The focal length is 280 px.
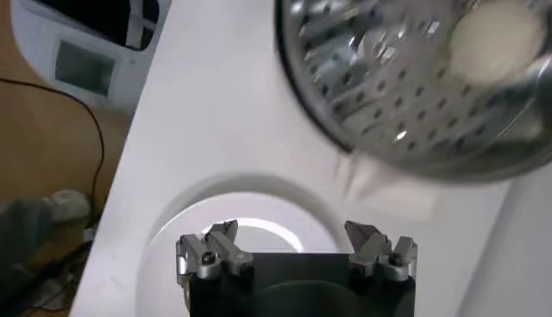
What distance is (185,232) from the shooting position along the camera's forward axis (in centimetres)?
40.4

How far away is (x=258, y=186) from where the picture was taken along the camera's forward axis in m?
0.428

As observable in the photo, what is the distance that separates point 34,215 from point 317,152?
1.083 meters

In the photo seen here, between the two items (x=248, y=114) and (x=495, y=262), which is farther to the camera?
(x=495, y=262)

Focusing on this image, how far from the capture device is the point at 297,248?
0.433 meters

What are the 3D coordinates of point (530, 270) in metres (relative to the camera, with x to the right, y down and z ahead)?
(0.412, 0.181, 0.460)

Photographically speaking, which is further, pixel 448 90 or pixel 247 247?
pixel 247 247

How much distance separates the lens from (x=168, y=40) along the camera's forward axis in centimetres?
40.2

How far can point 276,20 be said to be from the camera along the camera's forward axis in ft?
0.836

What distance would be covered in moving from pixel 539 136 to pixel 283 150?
0.948ft

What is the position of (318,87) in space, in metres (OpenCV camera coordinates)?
(0.038, -0.070, 0.275)

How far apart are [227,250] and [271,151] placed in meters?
0.271

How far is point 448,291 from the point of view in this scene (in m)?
0.465

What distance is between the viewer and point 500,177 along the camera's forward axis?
8.74 inches

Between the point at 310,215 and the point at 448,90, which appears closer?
the point at 448,90

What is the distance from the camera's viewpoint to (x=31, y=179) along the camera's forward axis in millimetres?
1105

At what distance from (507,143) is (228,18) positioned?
1.236 ft
